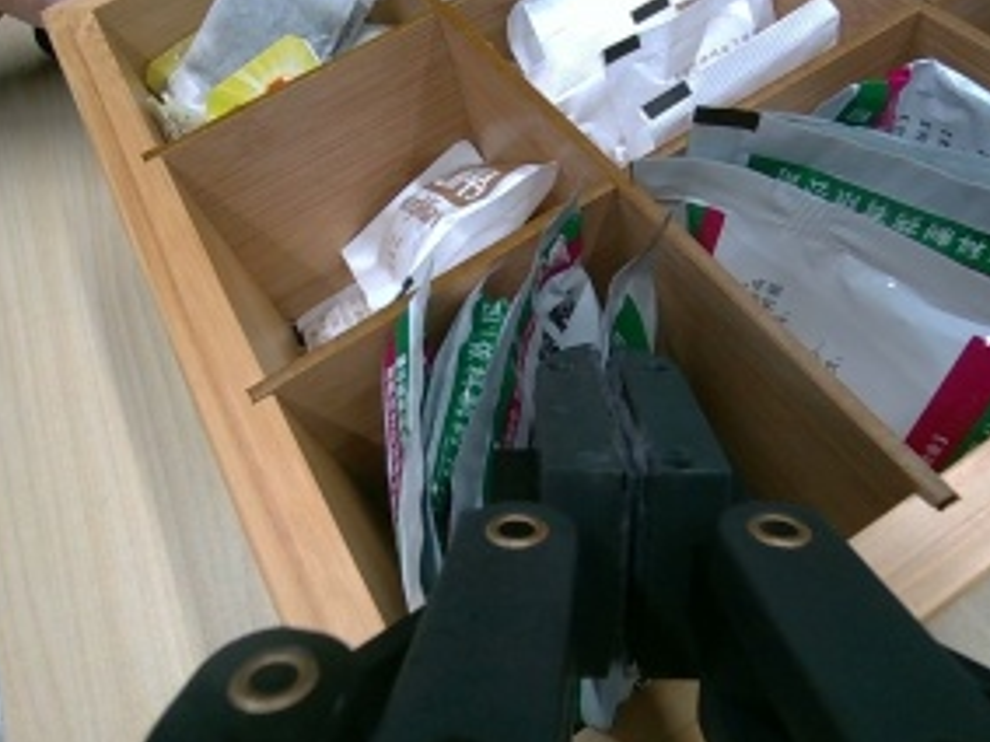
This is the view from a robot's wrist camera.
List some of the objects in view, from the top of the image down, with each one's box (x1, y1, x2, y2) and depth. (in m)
1. clear plastic packet: [297, 140, 556, 346], 0.156 m
2. clear plastic packet: [381, 262, 434, 612], 0.116 m
3. clear plastic packet: [423, 284, 511, 574], 0.110 m

